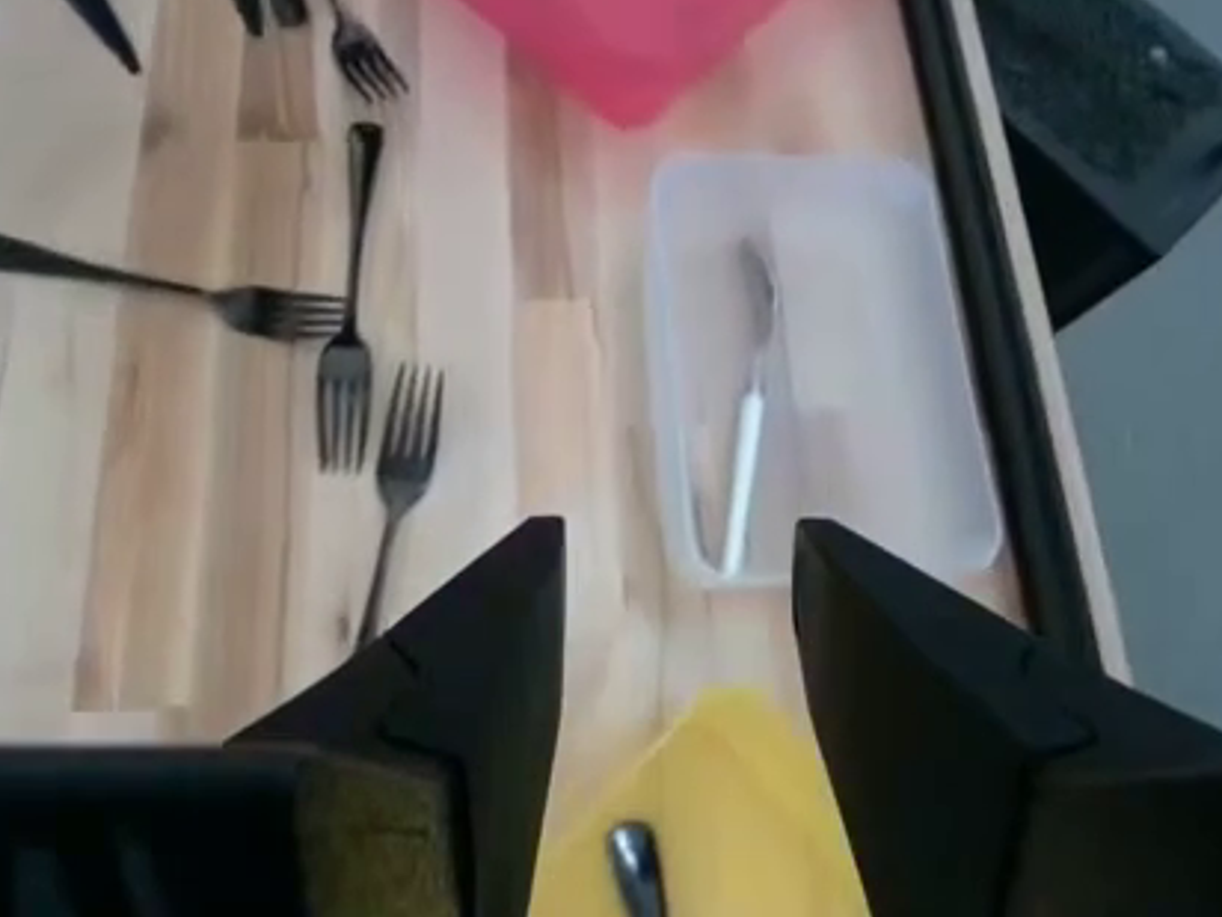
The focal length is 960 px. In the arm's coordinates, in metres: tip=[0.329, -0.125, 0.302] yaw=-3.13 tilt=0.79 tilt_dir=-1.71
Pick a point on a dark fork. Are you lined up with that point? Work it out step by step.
Dark fork: pixel (265, 313)
Going straight down, the gripper lands at: (505, 748)
Gap right in the picture ~ -0.116 m
Gap up in the picture ~ 0.181 m
Picture right, in the arm's axes = (cos(yaw), sin(yaw)) = (cos(-3.13), sin(-3.13)) = (-1.000, -0.012)
Picture up, in the arm's axes = (-sin(yaw), cos(yaw)) = (0.012, -1.000)
Move = gap right * picture right + gap up * picture up = -0.116 * (-1.000, -0.012) + 0.181 * (0.012, -1.000) = (0.118, -0.180) m
New position = tip + move = (0.329, -0.125) + (0.118, -0.180) = (0.447, -0.305) m
Length of the move = sqrt(0.118**2 + (-0.180)**2) = 0.215 m
Lined up (within 0.02 m)? 0.215 >= 0.02, so no
